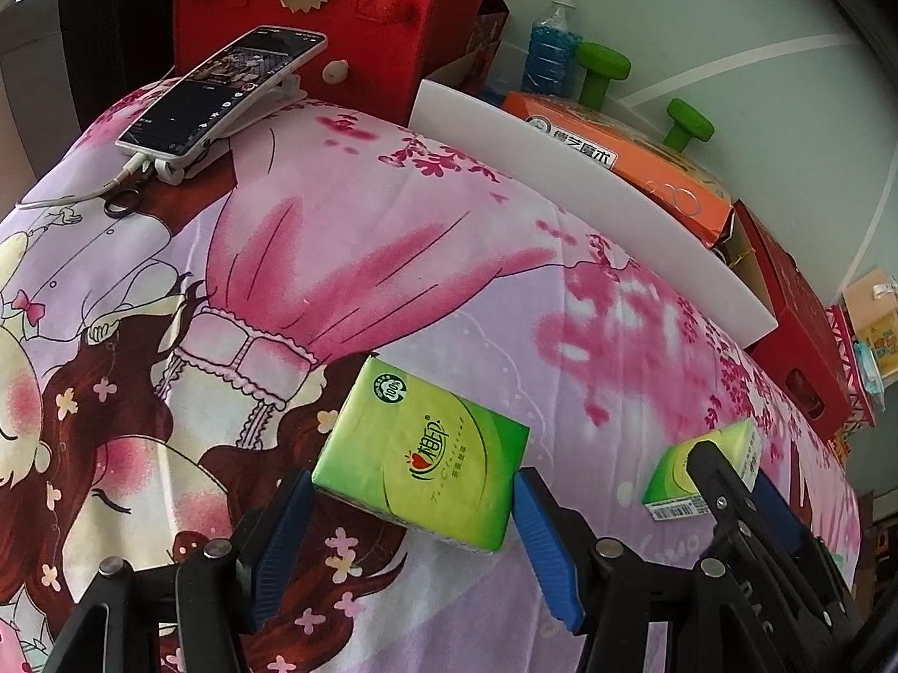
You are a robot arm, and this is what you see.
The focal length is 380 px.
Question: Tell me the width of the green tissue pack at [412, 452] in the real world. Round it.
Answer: 6 cm

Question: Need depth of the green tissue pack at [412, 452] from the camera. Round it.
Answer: 12 cm

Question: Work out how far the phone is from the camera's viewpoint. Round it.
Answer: 17 cm

